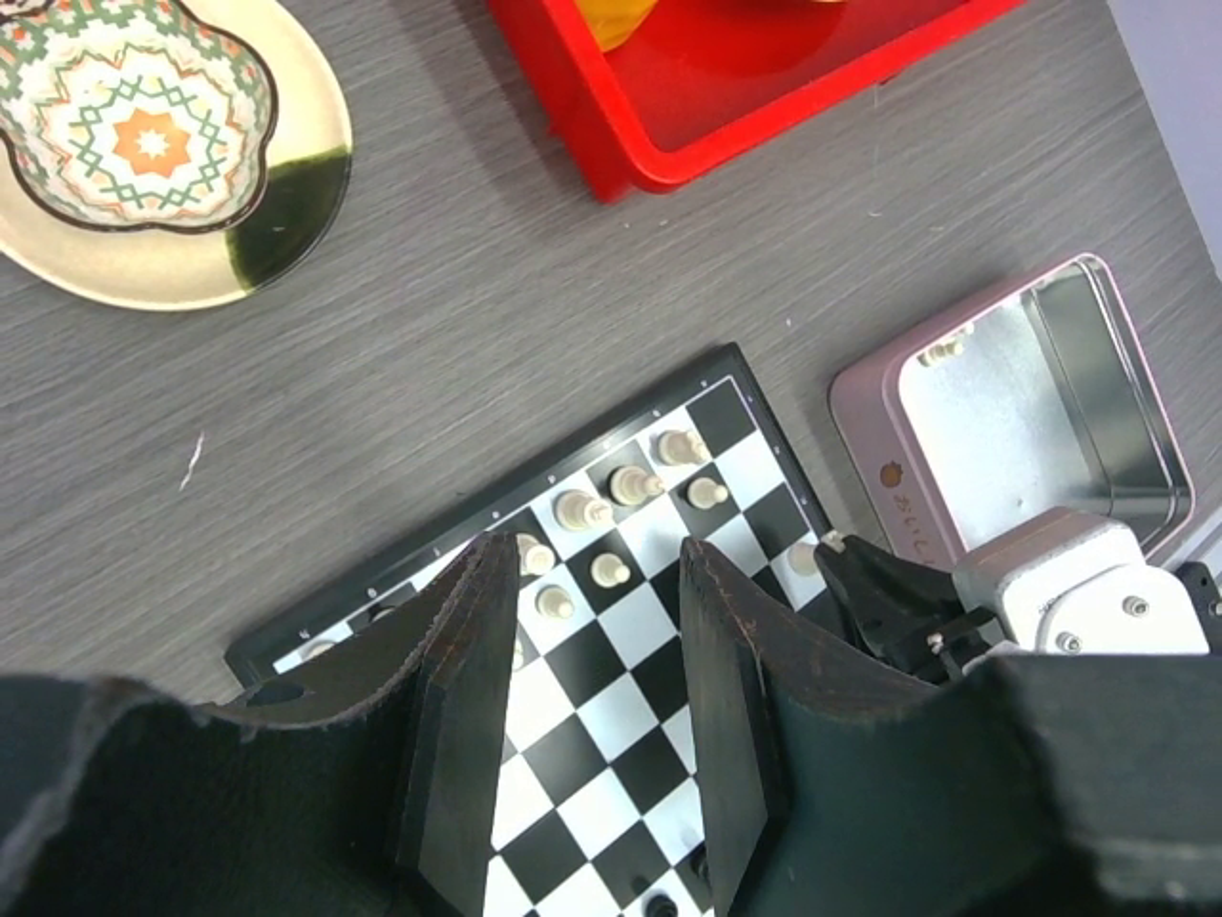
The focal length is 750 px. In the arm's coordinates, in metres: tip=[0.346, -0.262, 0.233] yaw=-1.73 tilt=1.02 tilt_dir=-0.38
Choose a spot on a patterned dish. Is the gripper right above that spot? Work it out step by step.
Patterned dish: at (138, 109)
Where the gripper would land: (440, 545)
Gap right in the image ≈ -0.129 m
Gap up in the image ≈ 0.175 m
Image right, in the arm's axes = (cos(yaw), sin(yaw)) = (cos(-1.73), sin(-1.73)) = (-0.159, -0.987)
Image up, in the arm's axes = (-sin(yaw), cos(yaw)) = (0.987, -0.159)
Move = gap right · image right + gap up · image up = -0.129 · (-0.159, -0.987) + 0.175 · (0.987, -0.159) = (0.193, 0.099) m
Target = tip + move = (0.346, -0.262) + (0.193, 0.099) = (0.539, -0.163) m
Distance to move = √(0.193² + 0.099²) = 0.217 m
Lined up (within 0.02 m)? 0.217 ≥ 0.02, so no
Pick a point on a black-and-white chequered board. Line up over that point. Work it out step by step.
Black-and-white chequered board: at (600, 830)
Where the gripper would land: (440, 545)
Gap right in the image ≈ 0.076 m
Gap up in the image ≈ -0.136 m
Image right, in the arm's axes = (cos(yaw), sin(yaw)) = (cos(-1.73), sin(-1.73)) = (-0.159, -0.987)
Image up, in the arm's axes = (-sin(yaw), cos(yaw)) = (0.987, -0.159)
Move = gap right · image right + gap up · image up = 0.076 · (-0.159, -0.987) + (-0.136) · (0.987, -0.159) = (-0.146, -0.053) m
Target = tip + move = (0.346, -0.262) + (-0.146, -0.053) = (0.200, -0.315) m
Distance to move = √((-0.146)² + (-0.053)²) = 0.155 m
Lined up to begin with (within 0.02 m)? 0.155 ≥ 0.02, so no
